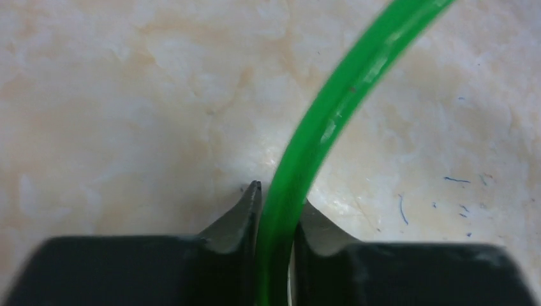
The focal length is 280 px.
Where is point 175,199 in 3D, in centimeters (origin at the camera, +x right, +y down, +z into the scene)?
(-5.1, 2.4, 14.0)

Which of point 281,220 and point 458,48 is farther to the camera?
point 458,48

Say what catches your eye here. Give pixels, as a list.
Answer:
- green cable (332,108)

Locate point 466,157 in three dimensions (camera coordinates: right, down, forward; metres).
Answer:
(0.143, 0.003, 0.205)

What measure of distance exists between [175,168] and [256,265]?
0.248ft

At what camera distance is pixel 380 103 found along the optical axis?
0.189 m

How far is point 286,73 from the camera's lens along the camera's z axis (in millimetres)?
171

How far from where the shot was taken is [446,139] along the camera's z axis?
202 millimetres

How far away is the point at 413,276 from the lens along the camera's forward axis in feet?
0.102

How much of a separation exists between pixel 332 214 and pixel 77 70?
15.7 cm

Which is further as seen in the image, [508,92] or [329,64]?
[508,92]

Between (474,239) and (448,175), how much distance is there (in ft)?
0.161

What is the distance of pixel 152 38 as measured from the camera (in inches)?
5.89

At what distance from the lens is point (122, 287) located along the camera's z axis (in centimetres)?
3.0

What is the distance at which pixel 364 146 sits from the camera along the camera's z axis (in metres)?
0.179

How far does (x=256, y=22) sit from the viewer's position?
0.170 metres

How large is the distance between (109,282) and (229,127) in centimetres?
12.7

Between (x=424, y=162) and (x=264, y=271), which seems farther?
(x=424, y=162)
